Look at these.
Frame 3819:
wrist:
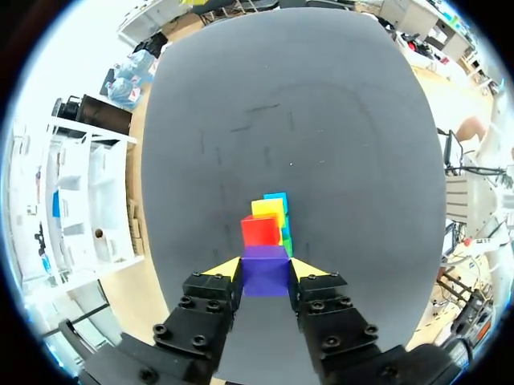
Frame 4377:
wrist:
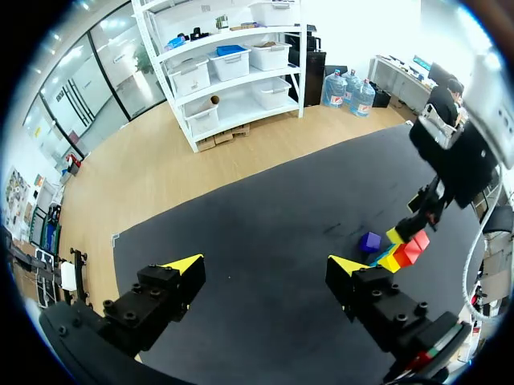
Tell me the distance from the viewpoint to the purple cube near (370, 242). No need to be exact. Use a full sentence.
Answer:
The purple cube near (370, 242) has a depth from the camera of 26cm.
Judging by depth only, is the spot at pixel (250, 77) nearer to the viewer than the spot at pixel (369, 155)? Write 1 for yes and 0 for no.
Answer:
0
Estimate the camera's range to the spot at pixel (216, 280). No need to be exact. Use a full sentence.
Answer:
The photo places the spot at pixel (216, 280) at a depth of 28cm.
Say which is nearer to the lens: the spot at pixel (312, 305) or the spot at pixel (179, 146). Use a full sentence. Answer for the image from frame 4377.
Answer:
When the spot at pixel (312, 305) and the spot at pixel (179, 146) are compared by distance to the camera, the closer is the spot at pixel (312, 305).
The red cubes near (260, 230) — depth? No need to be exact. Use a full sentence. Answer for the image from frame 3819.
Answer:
The red cubes near (260, 230) are at a depth of 15cm.
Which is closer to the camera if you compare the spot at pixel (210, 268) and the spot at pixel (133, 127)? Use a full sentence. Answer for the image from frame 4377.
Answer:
The nearer to the camera, of the spot at pixel (210, 268) and the spot at pixel (133, 127), is the spot at pixel (210, 268).
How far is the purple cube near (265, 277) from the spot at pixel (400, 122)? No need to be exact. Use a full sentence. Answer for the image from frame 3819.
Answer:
A straight line from the purple cube near (265, 277) to the spot at pixel (400, 122) would be 34cm long.
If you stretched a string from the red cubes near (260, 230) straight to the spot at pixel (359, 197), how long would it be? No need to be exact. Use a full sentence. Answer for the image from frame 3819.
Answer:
The real-world distance between the red cubes near (260, 230) and the spot at pixel (359, 197) is approximately 18cm.
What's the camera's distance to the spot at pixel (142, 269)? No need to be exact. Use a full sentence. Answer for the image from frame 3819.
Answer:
The camera sees the spot at pixel (142, 269) at a depth of 118cm.
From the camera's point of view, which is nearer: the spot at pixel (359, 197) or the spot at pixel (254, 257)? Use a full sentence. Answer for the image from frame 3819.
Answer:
Looking at the spot at pixel (359, 197) and the spot at pixel (254, 257), the camera sits closer to the spot at pixel (254, 257).
